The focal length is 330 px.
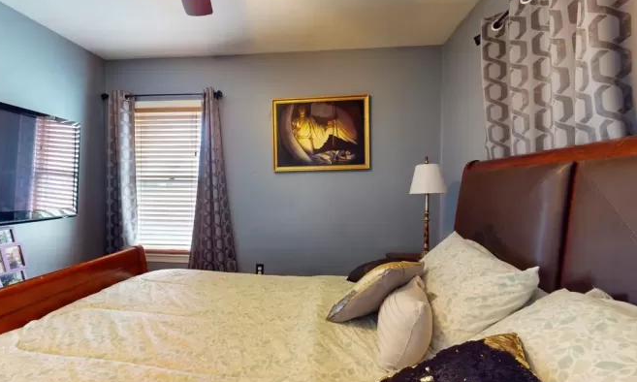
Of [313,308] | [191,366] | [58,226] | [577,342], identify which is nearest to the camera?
[577,342]

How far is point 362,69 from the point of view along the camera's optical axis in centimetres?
301

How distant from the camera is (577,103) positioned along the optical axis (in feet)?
3.82

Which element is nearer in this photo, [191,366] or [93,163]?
[191,366]

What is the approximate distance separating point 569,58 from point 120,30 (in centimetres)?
294

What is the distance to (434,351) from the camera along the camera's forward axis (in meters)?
1.09

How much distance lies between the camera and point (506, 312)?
0.99 meters

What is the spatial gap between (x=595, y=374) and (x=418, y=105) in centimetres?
265

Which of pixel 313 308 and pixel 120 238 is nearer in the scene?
pixel 313 308

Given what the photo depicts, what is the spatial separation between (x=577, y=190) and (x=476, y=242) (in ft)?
1.66

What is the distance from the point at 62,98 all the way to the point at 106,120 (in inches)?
18.7

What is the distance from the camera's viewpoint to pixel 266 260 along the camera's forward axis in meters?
3.09

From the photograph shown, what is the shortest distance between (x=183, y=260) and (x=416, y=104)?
2.64 meters

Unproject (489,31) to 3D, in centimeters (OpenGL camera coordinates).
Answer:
(97, 91, -192)

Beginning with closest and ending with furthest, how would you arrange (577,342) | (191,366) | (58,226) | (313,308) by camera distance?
(577,342) < (191,366) < (313,308) < (58,226)

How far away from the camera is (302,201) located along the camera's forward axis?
3068 millimetres

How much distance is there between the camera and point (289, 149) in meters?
3.03

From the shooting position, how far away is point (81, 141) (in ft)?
9.46

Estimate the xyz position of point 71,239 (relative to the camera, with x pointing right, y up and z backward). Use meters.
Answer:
(-2.17, -0.43, -2.76)

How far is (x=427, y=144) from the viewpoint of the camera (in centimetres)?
300

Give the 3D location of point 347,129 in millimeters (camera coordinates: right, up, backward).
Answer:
(261, 564, -3002)

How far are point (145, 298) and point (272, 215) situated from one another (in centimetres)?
157
